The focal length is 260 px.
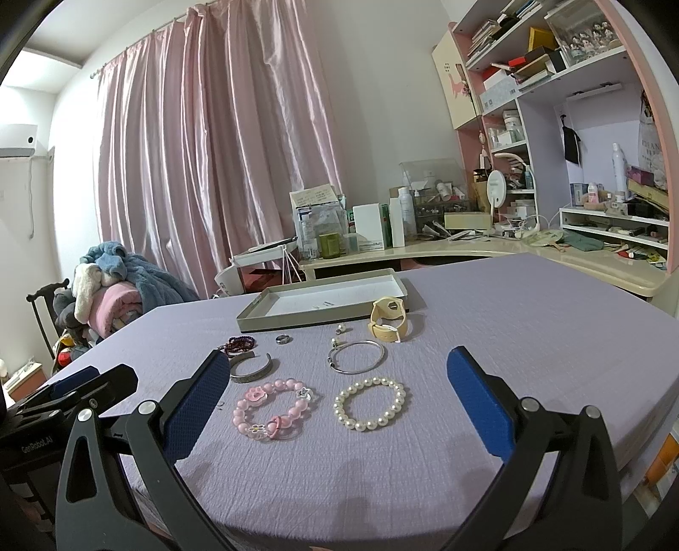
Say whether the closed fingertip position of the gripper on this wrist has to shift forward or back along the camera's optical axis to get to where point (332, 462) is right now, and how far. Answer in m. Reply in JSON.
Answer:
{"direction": "forward", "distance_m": 0.037}

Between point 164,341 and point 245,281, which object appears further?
point 245,281

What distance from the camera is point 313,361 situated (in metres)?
0.320

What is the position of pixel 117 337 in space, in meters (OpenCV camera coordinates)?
(-0.589, 0.164, 0.495)

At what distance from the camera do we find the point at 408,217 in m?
1.171

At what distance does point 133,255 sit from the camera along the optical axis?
1.103 metres

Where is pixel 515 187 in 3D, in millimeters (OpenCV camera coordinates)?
(749, -376, 883)

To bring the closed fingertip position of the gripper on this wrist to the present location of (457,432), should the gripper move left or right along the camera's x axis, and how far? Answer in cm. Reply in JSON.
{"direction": "right", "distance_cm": 9.4}

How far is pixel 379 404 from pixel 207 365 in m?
0.184

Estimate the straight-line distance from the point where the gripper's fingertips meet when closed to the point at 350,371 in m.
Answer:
0.176

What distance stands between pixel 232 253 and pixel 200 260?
206 millimetres

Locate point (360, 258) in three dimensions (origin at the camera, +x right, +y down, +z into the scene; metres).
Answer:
(0.077, -0.061, 0.956)

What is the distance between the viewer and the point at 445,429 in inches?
6.89

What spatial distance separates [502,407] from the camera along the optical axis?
6.1cm

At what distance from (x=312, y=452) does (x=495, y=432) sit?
0.167 meters

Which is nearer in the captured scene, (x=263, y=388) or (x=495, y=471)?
(x=495, y=471)

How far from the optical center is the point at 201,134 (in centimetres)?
109.7

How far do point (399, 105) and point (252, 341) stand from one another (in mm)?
1389

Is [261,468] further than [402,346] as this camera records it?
No

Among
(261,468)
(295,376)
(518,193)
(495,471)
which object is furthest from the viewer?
(518,193)

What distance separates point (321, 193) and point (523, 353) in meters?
1.044

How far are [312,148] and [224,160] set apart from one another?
0.478 meters

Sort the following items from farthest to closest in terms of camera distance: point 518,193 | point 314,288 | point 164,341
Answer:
point 518,193 > point 314,288 > point 164,341

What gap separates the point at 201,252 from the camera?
127.3cm

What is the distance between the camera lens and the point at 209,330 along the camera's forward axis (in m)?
0.474

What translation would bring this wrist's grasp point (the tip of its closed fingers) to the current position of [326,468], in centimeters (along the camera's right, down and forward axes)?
(-1.0, 11.1, 3.1)

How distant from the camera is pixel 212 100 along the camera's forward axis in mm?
1093
